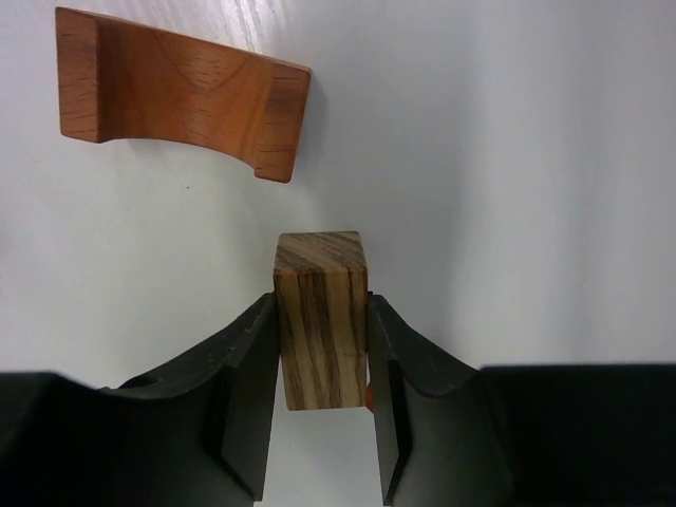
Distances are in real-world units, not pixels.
The vector from the spot at [412, 455] to the spot at [594, 18] has a length of 14 cm.
From the camera's viewpoint, the farther of the spot at [432, 354] and the spot at [551, 324] is the spot at [551, 324].
From the lens, the spot at [594, 18] is about 13 cm away.
